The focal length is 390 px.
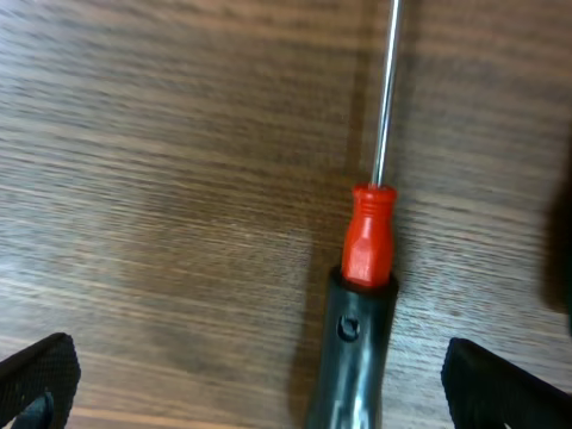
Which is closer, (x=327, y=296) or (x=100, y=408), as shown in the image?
(x=327, y=296)

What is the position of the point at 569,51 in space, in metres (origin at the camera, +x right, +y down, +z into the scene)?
(0.064, -0.037, 0.092)

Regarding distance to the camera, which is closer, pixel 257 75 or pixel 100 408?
pixel 257 75

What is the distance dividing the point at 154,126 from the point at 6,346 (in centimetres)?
8.6

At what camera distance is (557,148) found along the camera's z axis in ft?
0.327

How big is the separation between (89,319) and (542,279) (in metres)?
0.132

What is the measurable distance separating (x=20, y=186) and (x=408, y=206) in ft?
0.334

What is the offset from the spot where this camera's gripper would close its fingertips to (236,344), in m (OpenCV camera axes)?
(-0.008, 0.005, 0.022)

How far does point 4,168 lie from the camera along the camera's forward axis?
0.310 ft

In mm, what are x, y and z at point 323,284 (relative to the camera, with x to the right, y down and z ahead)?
(10, 20, 111)

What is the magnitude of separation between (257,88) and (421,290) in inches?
2.82

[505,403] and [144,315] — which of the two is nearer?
[505,403]

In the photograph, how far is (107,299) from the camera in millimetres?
109

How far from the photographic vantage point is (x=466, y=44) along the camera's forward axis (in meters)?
0.090

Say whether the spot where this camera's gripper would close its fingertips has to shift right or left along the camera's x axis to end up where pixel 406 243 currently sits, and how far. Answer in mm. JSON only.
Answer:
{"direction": "right", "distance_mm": 39}

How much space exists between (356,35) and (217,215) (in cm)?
5.5

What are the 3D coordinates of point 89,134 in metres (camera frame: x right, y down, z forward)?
(-0.049, -0.020, 0.093)

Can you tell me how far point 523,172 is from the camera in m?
0.102

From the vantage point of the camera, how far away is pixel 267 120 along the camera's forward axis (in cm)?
9.4

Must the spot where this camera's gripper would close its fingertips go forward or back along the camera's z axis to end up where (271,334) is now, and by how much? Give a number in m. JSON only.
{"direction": "forward", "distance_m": 0.021}

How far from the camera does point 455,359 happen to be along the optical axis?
0.093 metres

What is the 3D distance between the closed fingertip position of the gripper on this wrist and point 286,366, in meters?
0.030

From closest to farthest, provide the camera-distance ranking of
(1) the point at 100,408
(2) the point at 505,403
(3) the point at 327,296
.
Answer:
1. (2) the point at 505,403
2. (3) the point at 327,296
3. (1) the point at 100,408

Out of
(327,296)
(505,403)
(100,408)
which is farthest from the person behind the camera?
(100,408)

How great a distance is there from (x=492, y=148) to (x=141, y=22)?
0.293ft

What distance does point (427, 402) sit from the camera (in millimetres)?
128

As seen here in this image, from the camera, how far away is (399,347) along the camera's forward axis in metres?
0.120
